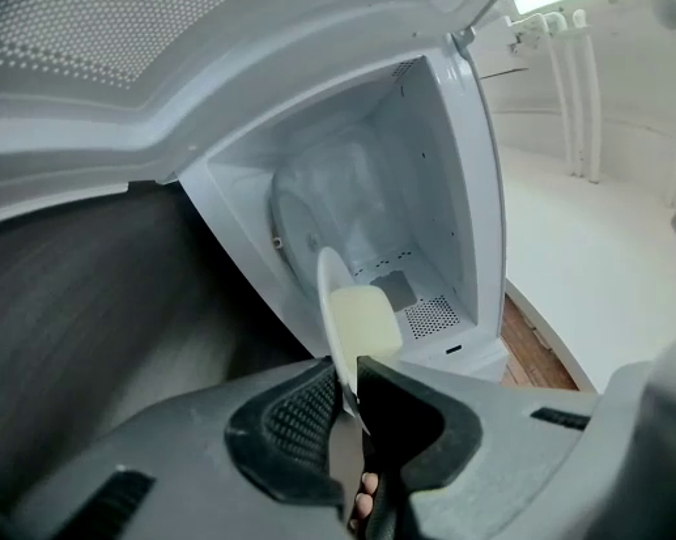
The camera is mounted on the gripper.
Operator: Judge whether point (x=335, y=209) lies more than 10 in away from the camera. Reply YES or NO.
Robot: YES
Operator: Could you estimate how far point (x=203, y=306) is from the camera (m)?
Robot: 0.146
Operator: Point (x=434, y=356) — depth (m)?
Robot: 0.248
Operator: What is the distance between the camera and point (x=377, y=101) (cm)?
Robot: 19.4
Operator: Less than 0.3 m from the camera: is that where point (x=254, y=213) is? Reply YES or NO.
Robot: YES
